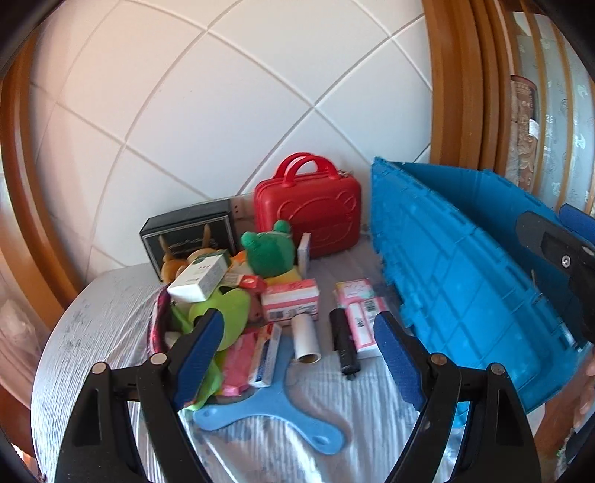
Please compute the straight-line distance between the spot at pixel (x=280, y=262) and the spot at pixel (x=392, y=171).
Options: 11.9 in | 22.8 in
11.9 in
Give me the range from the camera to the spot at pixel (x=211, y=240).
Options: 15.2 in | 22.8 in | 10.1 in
22.8 in
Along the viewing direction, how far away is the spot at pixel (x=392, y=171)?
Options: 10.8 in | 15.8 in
15.8 in
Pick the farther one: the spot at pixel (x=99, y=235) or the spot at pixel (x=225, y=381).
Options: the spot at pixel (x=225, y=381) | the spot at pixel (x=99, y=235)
the spot at pixel (x=99, y=235)
